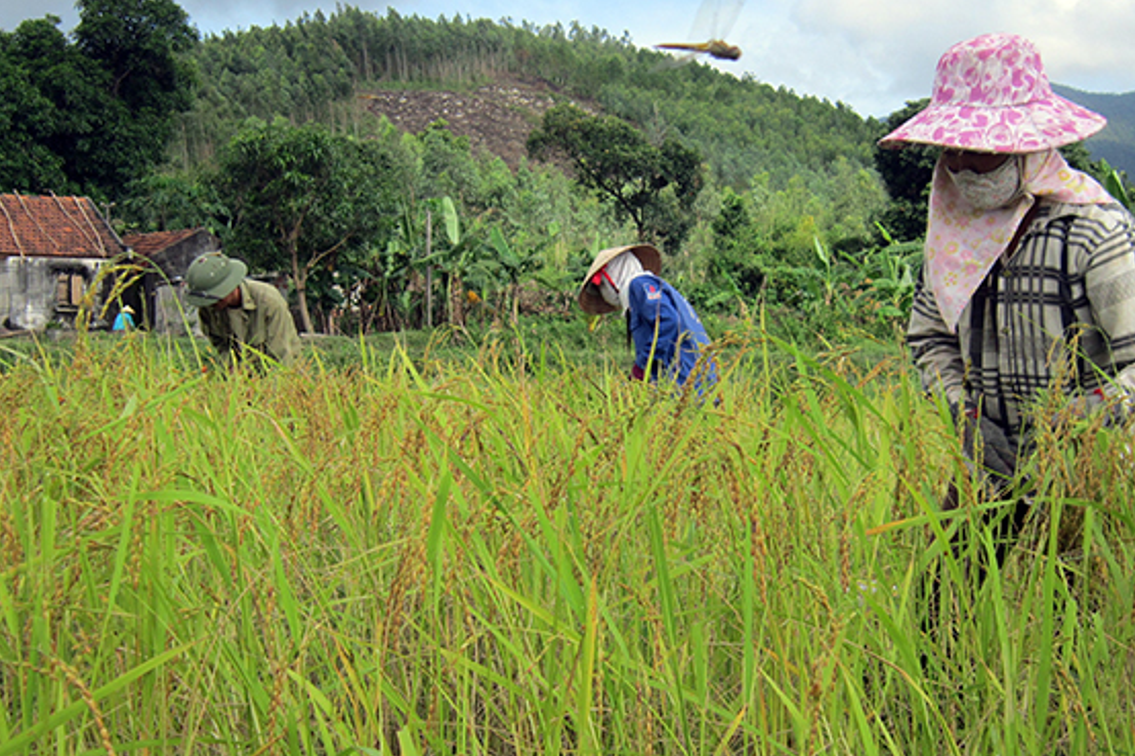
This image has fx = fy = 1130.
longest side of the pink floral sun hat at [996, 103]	0.40 meters
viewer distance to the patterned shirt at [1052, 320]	2.03 meters
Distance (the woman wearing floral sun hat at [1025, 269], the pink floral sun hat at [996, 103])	0.30 meters
